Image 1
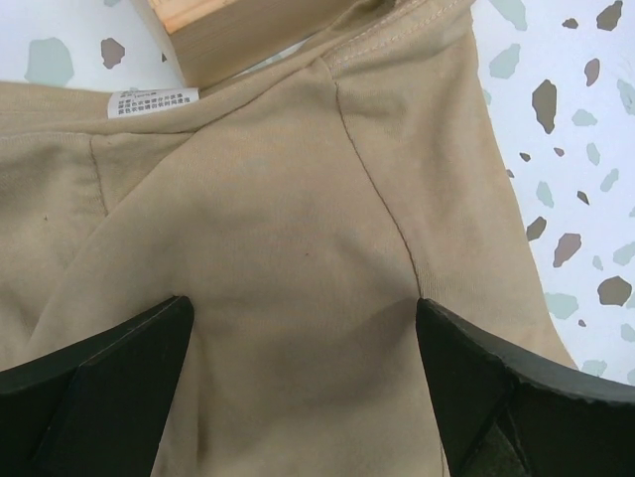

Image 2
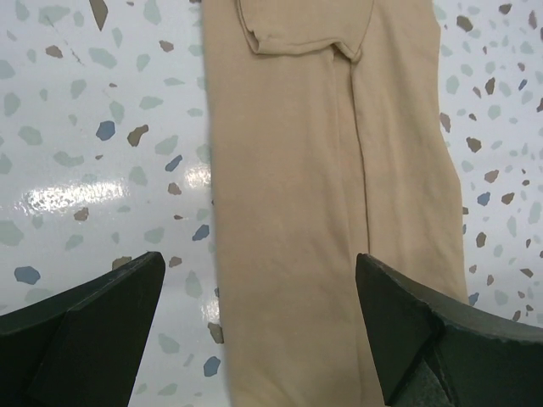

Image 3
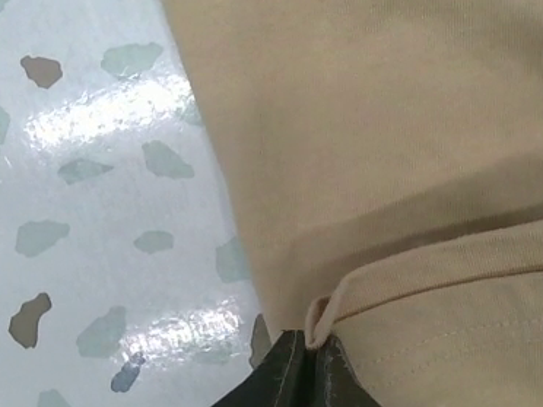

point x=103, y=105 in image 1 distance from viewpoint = 5.6 in
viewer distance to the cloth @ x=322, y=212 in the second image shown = 11.1 in
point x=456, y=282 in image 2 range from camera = 12.4 in
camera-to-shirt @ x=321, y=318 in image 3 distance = 6.3 in
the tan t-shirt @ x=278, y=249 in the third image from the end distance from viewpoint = 6.0 in
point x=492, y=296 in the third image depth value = 5.9 in
